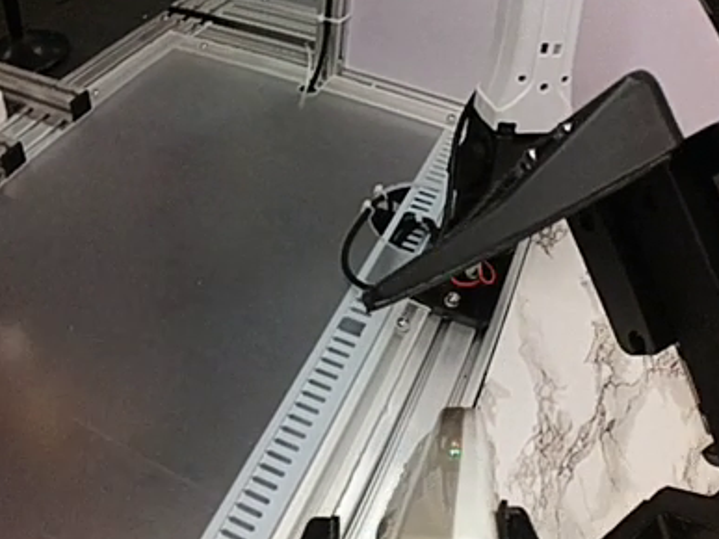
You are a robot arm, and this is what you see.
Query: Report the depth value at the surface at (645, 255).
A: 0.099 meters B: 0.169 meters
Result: B: 0.169 meters
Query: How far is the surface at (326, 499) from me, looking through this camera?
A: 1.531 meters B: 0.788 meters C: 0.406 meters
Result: C: 0.406 meters
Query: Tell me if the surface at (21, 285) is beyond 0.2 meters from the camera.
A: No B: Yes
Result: B: Yes
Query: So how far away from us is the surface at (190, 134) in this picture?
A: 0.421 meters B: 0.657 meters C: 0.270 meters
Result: B: 0.657 meters
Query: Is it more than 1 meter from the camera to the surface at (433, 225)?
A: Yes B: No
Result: B: No
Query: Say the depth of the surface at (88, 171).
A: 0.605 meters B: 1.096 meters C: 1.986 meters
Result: A: 0.605 meters
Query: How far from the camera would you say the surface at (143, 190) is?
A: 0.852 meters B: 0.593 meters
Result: B: 0.593 meters
